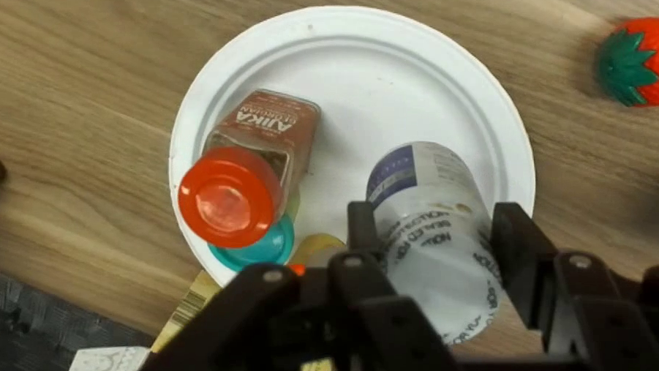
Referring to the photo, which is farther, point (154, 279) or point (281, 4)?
point (154, 279)

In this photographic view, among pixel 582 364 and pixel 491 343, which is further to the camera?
pixel 491 343

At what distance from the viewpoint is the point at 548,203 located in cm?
32.2

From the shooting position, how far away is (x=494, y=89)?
0.279 m

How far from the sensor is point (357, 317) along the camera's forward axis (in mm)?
100

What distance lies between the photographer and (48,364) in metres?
0.584

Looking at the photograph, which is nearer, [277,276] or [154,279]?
[277,276]

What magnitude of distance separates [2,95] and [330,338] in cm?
32.9

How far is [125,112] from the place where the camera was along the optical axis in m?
0.343

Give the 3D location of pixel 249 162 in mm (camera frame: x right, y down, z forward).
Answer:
(-34, -10, 231)

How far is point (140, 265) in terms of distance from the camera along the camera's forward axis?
39.6cm

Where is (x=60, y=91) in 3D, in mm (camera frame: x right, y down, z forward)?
(-173, -60, 345)

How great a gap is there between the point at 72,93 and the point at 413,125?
217 millimetres

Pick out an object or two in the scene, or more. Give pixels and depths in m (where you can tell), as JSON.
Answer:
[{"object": "teal-lidded tub", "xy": [256, 246]}, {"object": "white plate", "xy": [379, 72], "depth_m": 0.303}, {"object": "red-capped jar", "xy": [265, 149], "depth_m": 0.245}, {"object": "purple-labelled bottle", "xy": [442, 240], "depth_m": 0.153}]

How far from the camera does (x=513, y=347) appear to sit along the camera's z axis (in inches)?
14.66

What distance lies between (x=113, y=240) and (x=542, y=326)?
1.080 ft

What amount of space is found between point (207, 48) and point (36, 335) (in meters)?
0.464

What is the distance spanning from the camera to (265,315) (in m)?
0.108
